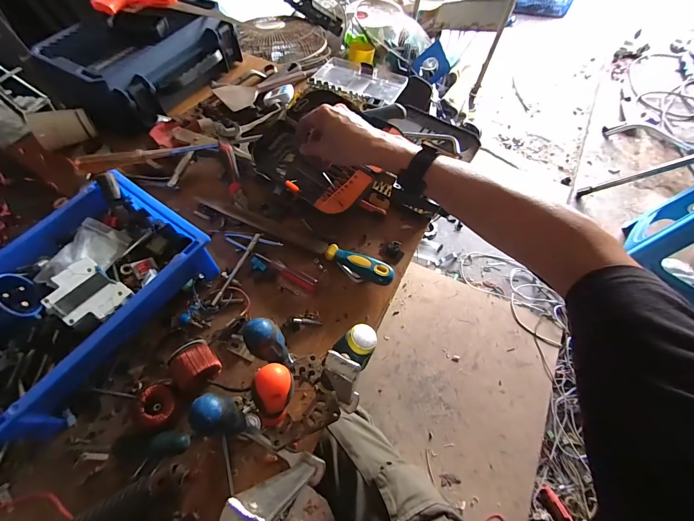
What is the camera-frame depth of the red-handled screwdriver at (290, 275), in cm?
48.5
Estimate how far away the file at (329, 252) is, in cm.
50.4
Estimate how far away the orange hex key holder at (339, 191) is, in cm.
49.9
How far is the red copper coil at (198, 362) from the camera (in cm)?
40.0
